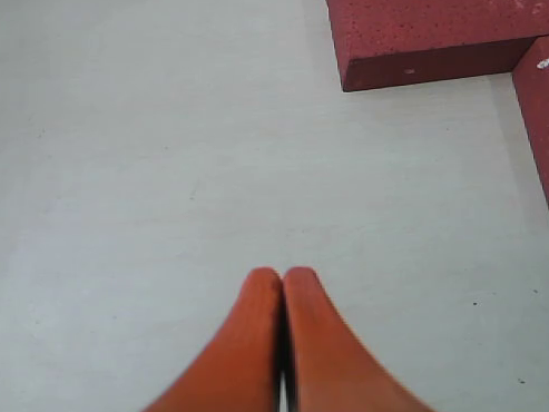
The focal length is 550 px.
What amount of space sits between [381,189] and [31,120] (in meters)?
0.261

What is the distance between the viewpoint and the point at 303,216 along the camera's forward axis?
0.381m

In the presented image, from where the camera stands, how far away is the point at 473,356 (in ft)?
1.168

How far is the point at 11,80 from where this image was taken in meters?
0.414

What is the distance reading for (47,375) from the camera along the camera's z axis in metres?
0.360

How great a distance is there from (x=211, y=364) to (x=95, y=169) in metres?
0.338

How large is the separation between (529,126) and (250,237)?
21.2cm

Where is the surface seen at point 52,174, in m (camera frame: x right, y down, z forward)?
(-0.159, -0.023, 0.394)

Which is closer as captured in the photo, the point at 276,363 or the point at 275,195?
the point at 276,363

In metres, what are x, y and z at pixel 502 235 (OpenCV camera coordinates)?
(0.154, 0.020, 0.375)

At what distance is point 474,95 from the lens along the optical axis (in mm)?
401

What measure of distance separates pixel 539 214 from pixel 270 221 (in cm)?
18.4

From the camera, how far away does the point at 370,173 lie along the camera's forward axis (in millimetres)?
388

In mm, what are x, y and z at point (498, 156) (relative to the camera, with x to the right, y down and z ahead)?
(158, -35, 389)

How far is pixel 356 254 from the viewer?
37.3cm

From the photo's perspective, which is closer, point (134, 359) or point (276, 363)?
point (276, 363)

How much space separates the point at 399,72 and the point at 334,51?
0.057m

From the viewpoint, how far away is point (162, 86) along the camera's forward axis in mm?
410

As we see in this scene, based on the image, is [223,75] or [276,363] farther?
[223,75]

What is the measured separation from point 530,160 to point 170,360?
0.917ft

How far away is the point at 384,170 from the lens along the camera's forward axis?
388mm
